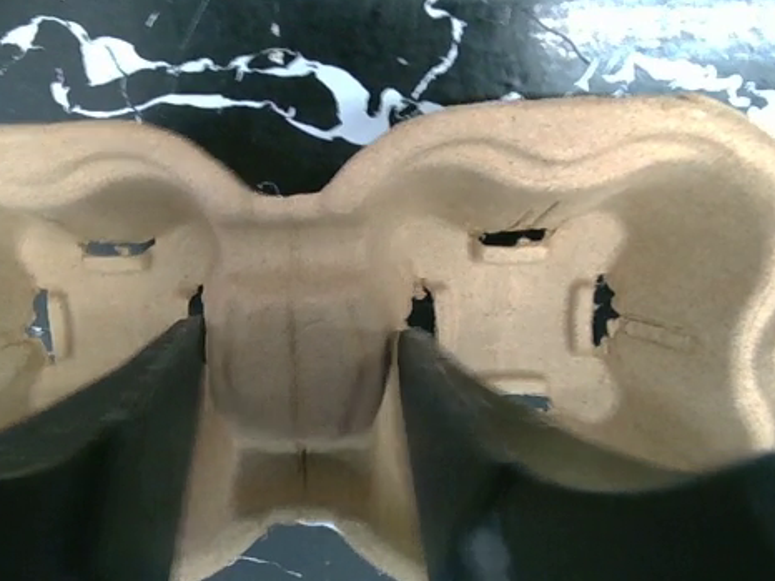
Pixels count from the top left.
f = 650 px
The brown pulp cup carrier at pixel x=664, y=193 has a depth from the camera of 5.5 inches.
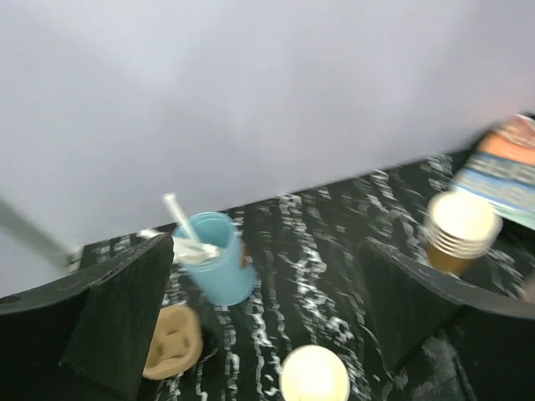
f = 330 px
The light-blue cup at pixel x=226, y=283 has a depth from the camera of 21.9 inches.
